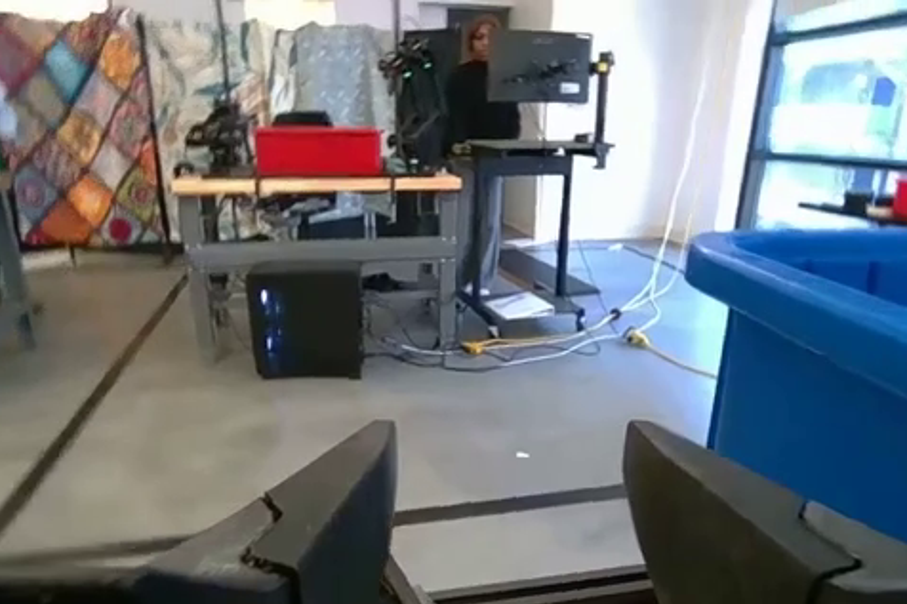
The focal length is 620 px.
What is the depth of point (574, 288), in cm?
384.2
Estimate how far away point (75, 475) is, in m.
1.96
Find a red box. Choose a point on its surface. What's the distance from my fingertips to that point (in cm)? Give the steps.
Where the fingertips would meet: pixel (503, 457), depth: about 11.0 cm
Red box: pixel (298, 151), depth: about 262.5 cm
Forward = object depth - fingertip depth = 262.5 - 11.0 = 251.5 cm
Right of the fingertips: about -64.1 cm
Down from the fingertips: about -86.4 cm
Distance = sqrt(forward^2 + right^2 + down^2) = sqrt(251.5^2 + (-64.1)^2 + (-86.4)^2) = 273.5 cm
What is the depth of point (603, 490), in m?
1.94
